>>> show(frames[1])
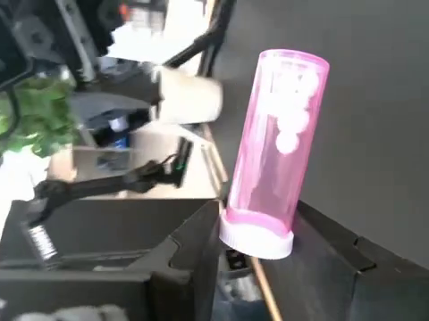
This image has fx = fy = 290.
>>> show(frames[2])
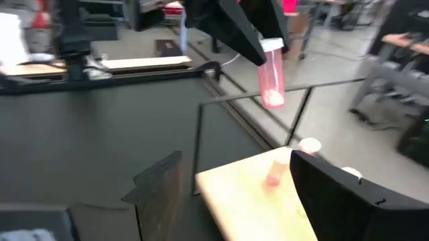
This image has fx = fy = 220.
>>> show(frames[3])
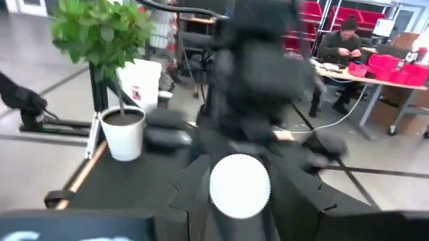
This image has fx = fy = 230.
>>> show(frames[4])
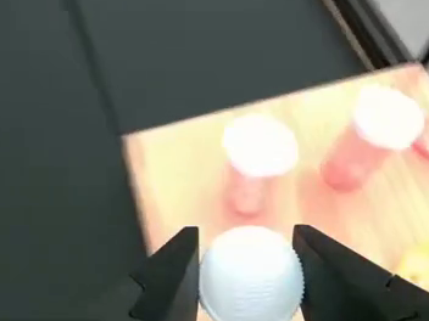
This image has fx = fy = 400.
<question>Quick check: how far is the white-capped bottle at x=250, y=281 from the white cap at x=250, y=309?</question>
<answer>6 mm.</answer>
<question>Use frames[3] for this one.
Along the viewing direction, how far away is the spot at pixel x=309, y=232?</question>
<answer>63 mm.</answer>
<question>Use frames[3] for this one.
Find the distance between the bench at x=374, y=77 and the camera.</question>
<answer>2577 mm.</answer>
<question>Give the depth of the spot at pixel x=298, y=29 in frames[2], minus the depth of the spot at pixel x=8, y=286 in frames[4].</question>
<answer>3034 mm.</answer>
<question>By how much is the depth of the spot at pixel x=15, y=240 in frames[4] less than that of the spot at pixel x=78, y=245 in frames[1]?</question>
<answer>1827 mm.</answer>
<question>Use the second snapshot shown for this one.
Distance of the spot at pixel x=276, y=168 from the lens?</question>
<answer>329 mm.</answer>
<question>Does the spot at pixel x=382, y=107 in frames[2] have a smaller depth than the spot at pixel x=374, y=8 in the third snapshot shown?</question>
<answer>Yes.</answer>
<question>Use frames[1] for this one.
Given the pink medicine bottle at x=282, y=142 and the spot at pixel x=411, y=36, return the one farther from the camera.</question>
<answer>The spot at pixel x=411, y=36.</answer>
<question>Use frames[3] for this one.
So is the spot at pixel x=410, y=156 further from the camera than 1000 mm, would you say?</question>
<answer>Yes.</answer>
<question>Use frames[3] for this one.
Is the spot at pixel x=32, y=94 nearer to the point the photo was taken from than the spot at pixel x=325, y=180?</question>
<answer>Yes.</answer>
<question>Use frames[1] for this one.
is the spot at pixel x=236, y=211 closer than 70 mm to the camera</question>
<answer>No.</answer>
